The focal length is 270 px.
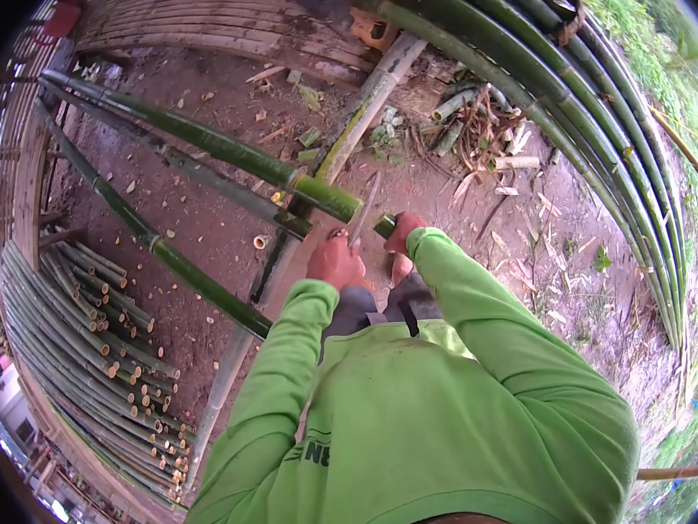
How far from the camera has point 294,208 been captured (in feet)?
1.813

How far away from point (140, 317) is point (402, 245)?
1302 millimetres

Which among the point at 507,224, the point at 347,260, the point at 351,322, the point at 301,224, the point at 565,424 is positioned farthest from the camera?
the point at 507,224

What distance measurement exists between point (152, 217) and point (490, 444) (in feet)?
5.173

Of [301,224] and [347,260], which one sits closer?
[347,260]

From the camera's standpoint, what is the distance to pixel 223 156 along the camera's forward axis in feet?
1.618

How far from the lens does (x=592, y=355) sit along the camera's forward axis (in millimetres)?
1374

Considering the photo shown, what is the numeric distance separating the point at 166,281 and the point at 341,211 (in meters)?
1.224

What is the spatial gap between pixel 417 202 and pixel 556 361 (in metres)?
1.053

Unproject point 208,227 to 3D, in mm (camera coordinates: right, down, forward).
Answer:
(-685, -167, 1175)

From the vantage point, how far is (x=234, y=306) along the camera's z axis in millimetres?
598

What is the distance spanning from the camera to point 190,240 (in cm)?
119.6

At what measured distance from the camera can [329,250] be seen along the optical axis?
43.4 cm

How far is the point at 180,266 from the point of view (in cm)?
56.8

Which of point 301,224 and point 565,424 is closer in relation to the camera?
point 565,424

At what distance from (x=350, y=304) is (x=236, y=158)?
46.7cm

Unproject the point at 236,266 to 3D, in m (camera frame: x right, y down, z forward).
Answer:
(-0.538, 0.020, 1.211)

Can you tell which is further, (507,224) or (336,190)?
(507,224)

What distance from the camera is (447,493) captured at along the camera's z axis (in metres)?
0.122

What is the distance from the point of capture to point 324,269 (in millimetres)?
421

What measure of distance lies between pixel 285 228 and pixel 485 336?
1.362 ft

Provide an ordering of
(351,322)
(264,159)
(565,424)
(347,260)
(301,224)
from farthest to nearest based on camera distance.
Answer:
(351,322) > (301,224) > (264,159) > (347,260) > (565,424)

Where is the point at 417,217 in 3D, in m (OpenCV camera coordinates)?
(0.145, -0.093, 0.549)
